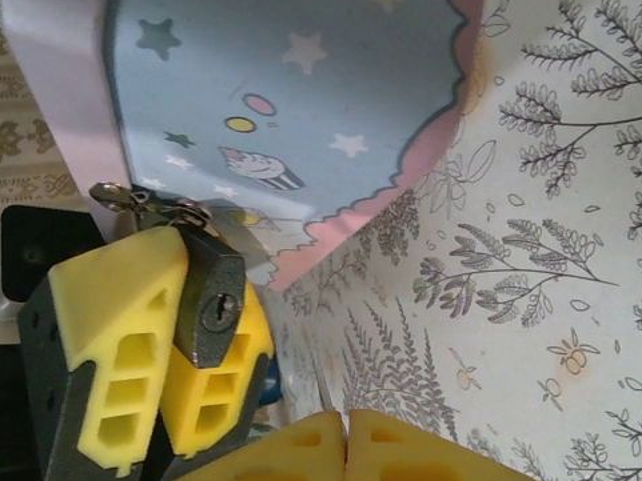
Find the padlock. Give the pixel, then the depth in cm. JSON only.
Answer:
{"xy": [216, 304], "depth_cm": 13.6}

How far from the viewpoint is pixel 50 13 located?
0.078m

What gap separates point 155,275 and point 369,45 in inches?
3.22

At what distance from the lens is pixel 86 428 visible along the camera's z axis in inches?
5.27

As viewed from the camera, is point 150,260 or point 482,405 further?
point 482,405

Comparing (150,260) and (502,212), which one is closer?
(150,260)

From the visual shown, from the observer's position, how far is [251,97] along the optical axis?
0.090 metres

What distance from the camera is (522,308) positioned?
16.3cm

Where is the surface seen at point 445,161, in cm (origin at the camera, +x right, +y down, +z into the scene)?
(4.6, -2.9, 19.3)

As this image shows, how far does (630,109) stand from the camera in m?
0.116

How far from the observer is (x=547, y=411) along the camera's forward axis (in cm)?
15.9

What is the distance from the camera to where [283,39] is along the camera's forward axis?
3.27 inches

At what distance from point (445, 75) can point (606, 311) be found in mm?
85

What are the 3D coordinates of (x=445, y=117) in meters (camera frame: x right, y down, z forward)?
(0.021, -0.021, 0.087)

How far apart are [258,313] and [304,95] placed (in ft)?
0.276

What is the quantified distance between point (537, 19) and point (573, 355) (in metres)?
0.094

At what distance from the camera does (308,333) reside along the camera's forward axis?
42.1 cm

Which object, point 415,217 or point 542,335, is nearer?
point 542,335
